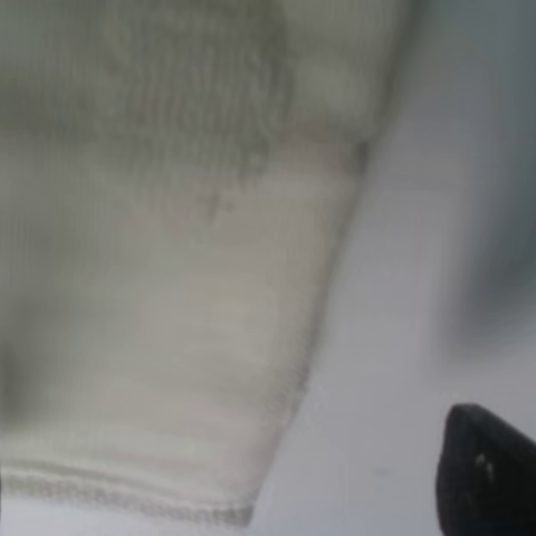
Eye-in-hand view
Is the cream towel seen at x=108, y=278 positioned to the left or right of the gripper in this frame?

left

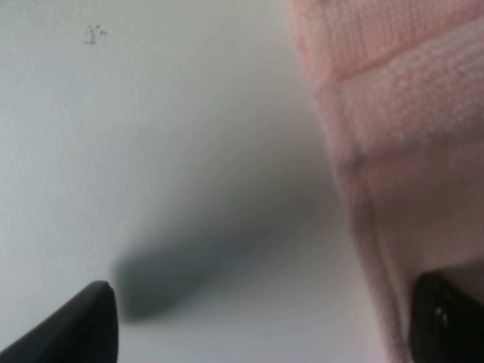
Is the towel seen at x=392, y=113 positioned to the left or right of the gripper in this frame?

right

